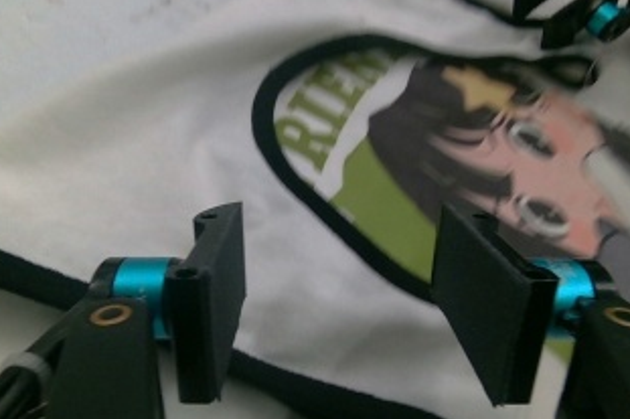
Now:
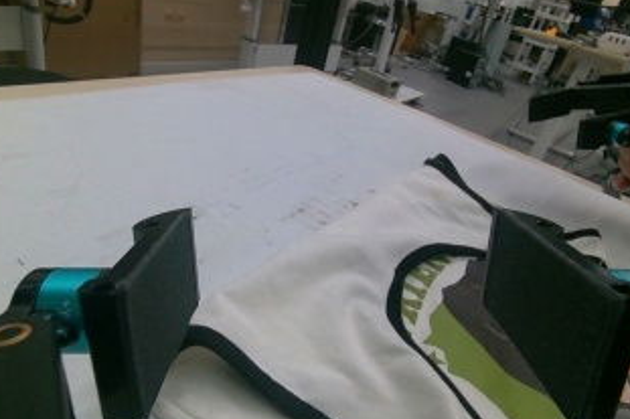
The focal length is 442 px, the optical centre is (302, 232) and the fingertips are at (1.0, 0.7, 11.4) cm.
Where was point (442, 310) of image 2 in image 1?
[364, 149]
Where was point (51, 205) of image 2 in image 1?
out of view
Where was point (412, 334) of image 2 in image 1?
[314, 187]
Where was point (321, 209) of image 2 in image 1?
out of view
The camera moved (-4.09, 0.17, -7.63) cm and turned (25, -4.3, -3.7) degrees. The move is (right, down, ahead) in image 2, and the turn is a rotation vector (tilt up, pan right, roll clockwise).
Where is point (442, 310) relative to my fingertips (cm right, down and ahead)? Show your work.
In image 1: (364, 149)
Lens distortion: small
Corrected for the turn = (364, 149) rotated by (-25, 4.3, 3.7) degrees = (399, 351)
Disparity in x = 399 - 442 = -43 px
Pixels from centre = 399 - 302 = 97 px
Depth = (focal length * move right - pixels from centre * move ahead) / disparity = (442 * (-4.09) - 97 * (-7.63)) / (-43) = (-1807.78 - (-740.11)) / (-43) = -1067.67 / (-43) = 24.8 cm
Right of the camera = (x - centre x) * depth / focal length = (442 - 302) * 24.8 / 442 = 7.9 cm
Down from the camera = (y - centre y) * depth / focal length = (310 - 232) * 24.8 / 442 = 4.4 cm
From the fingertips = (right, down, depth) - fingertips = (7.9, 4.4, 24.8) - (1.0, 0.7, 11.4) = (6.9, 3.7, 13.4) cm
Would closing now pinch that exact spot? no
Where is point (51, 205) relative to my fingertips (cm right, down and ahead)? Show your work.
In image 1: out of view, so can't triangulate
Estimated depth: about 24.6 cm
Right of the camera = (x - centre x) * depth / focal length = (51 - 302) * 24.6 / 442 = -14.0 cm
Down from the camera = (y - centre y) * depth / focal length = (205 - 232) * 24.6 / 442 = -1.5 cm
From the fingertips = (right, down, depth) - fingertips = (-14.0, -1.5, 24.6) - (1.0, 0.7, 11.4) = (-15.0, -2.2, 13.2) cm
Would closing now pinch that exact spot? no
